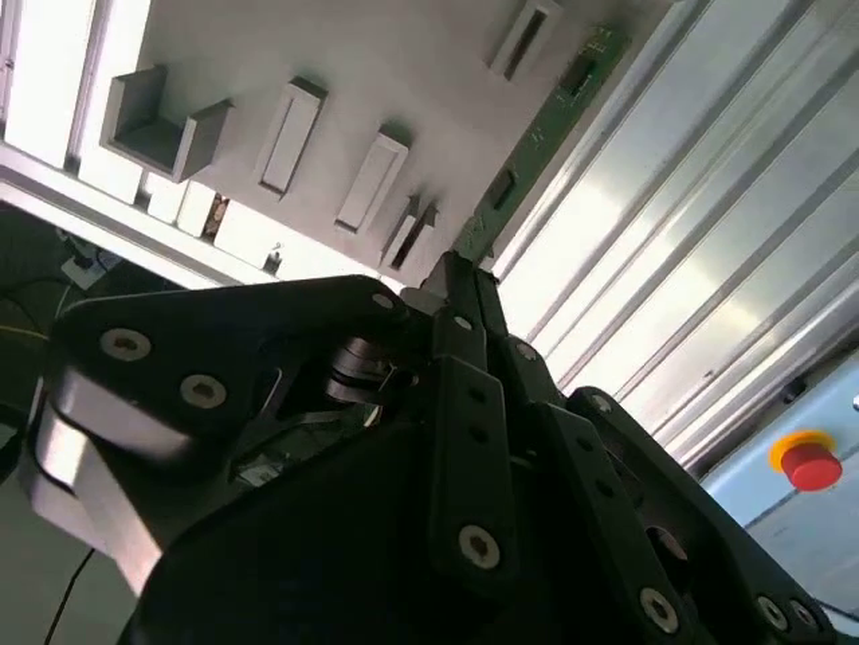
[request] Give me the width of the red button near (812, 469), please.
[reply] 27 millimetres.
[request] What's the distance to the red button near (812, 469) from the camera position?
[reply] 312 millimetres.
